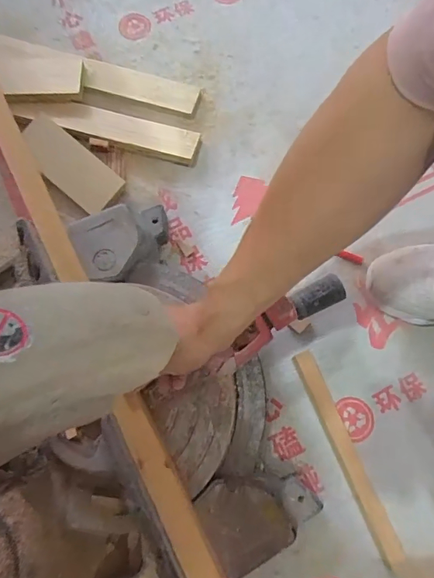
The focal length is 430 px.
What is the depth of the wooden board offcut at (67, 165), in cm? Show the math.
Edge pixels: (25, 128), (111, 201)
Actual size ≈ 15.9 cm
Size in the image = √((111 - 25)² + (201 - 128)²) = 113 px
Depth = focal length × actual size / size in the image = 430 × 15.9 / 113 = 60.5 cm
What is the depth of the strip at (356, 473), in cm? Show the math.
Edge pixels: (300, 352), (398, 567)
Actual size ≈ 29.2 cm
Size in the image = √((398 - 300)² + (567 - 352)²) = 236 px
Depth = focal length × actual size / size in the image = 430 × 29.2 / 236 = 53.2 cm
